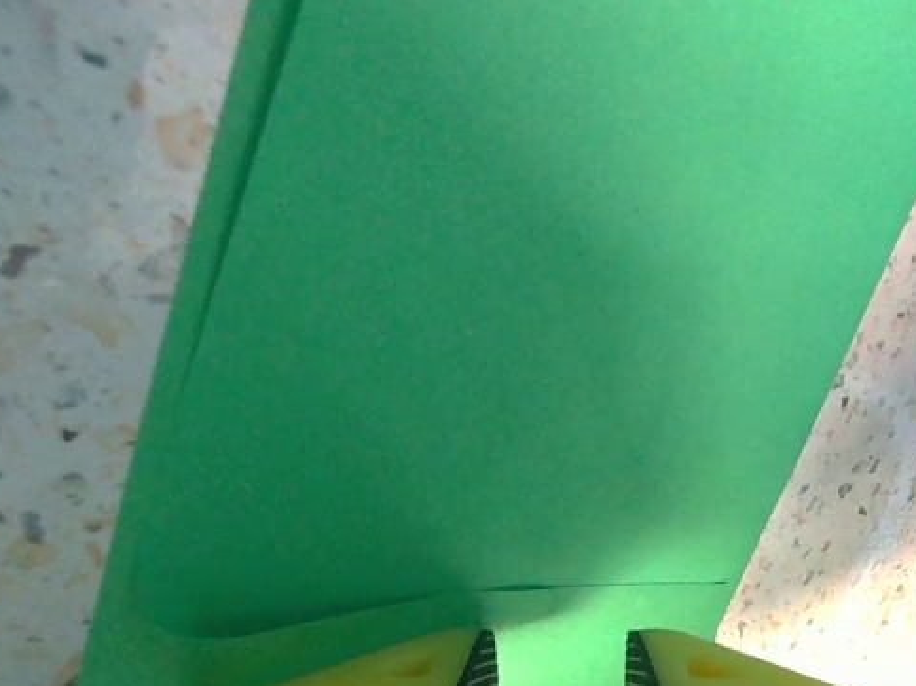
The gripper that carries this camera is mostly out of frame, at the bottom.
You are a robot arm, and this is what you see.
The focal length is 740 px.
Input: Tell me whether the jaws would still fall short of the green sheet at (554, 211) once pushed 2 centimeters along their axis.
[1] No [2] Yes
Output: [1] No
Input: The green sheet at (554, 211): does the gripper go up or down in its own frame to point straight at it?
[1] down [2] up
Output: [2] up
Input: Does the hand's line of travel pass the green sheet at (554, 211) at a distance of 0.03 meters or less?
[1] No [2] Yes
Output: [1] No
